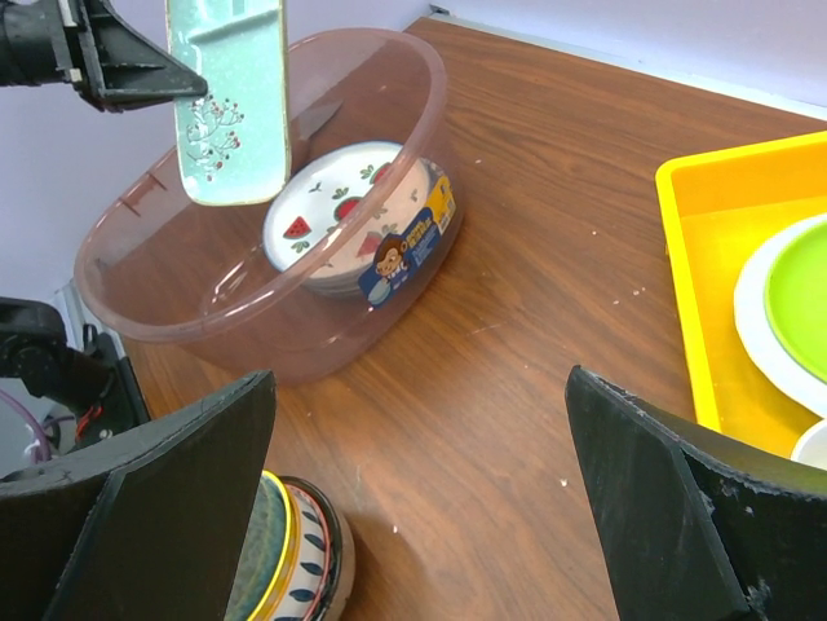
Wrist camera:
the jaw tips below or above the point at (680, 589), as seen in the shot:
above
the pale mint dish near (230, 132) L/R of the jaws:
left
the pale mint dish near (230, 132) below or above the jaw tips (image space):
above
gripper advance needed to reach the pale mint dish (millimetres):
324
